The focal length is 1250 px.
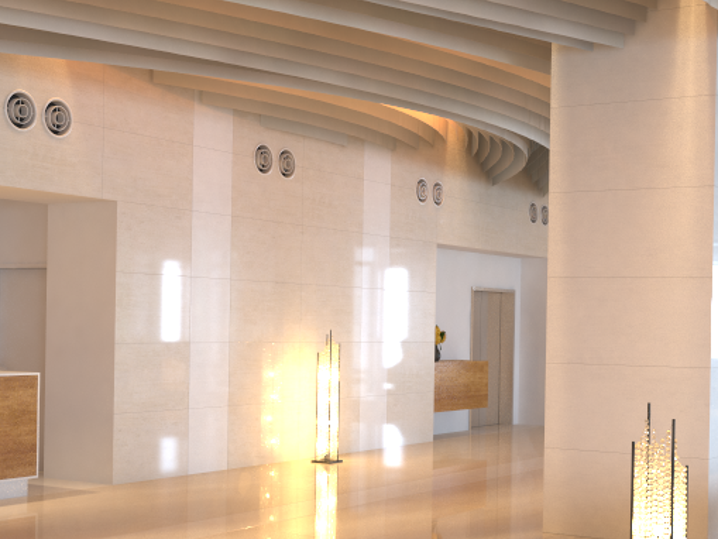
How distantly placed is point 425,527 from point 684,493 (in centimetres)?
447

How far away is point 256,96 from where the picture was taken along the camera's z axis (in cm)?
1278

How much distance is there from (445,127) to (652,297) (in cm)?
778

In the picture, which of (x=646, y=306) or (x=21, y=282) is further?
(x=21, y=282)

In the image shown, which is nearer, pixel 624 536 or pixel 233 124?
pixel 624 536

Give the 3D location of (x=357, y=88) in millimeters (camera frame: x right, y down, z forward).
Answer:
(-6, -1530, 10711)

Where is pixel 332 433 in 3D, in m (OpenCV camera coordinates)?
(-0.29, 1.79, 13.57)

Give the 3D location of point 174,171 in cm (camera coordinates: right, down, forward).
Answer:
(-177, -94, 1227)

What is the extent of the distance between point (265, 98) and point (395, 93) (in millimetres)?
2211

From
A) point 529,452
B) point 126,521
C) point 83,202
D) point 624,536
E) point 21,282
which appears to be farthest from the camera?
point 529,452

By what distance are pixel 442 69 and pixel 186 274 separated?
3287 millimetres

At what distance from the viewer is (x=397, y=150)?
15.6m

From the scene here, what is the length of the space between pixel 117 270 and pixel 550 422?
4.56 meters

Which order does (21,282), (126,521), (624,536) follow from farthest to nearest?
1. (21,282)
2. (126,521)
3. (624,536)

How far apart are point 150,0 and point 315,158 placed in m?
5.25

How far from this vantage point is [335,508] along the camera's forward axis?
10.2 m

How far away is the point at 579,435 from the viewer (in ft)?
29.3

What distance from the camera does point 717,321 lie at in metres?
8.54

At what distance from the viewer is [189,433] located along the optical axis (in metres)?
12.4

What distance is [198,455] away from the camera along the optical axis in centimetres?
1250

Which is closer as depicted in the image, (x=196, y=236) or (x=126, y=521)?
(x=126, y=521)

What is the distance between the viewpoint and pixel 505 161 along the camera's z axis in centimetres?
1630

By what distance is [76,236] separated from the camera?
1190 centimetres
